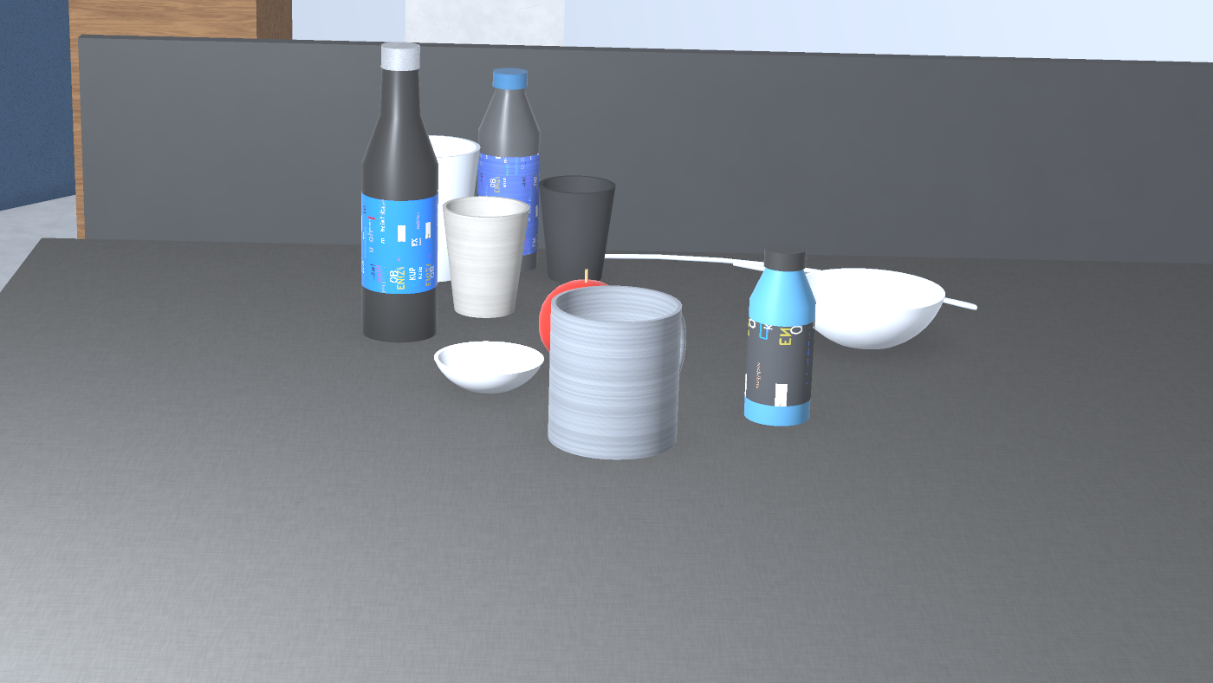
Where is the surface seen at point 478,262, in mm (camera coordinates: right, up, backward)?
(-103, 64, -1967)

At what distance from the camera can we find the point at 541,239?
2.471 m

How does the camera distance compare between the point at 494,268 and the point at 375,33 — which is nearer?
the point at 494,268

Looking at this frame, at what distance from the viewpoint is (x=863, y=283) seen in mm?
2005

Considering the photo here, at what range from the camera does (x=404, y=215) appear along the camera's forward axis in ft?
6.187

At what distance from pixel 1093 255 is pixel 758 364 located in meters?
0.847

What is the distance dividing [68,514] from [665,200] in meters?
1.029

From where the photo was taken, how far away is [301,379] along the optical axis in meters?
1.823

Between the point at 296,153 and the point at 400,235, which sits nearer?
the point at 400,235

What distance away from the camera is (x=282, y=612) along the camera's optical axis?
1.414 meters

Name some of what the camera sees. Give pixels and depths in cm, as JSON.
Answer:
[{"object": "bowl", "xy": [876, 295], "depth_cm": 200.2}]

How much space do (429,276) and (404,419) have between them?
20.3 cm

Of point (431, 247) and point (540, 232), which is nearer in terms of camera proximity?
point (431, 247)

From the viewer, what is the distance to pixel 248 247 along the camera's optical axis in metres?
2.172

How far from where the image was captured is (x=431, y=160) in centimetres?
189.1

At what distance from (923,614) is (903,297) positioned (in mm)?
590

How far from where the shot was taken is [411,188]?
1.881 metres

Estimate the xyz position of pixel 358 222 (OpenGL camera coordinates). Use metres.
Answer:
(-0.251, 0.121, -2.461)
